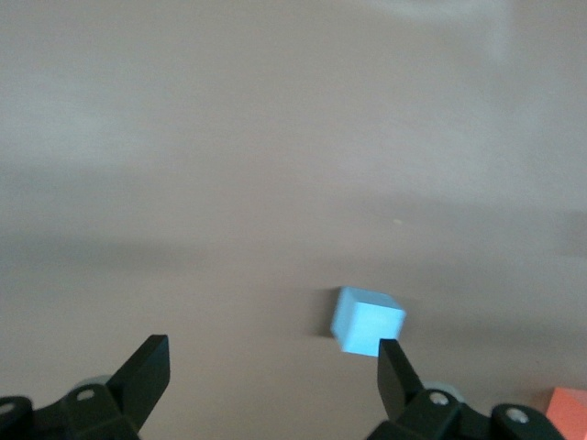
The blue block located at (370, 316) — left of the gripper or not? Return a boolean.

False

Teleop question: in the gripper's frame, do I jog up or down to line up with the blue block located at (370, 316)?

Down.

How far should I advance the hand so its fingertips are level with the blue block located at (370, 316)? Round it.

Approximately 0.23 meters.

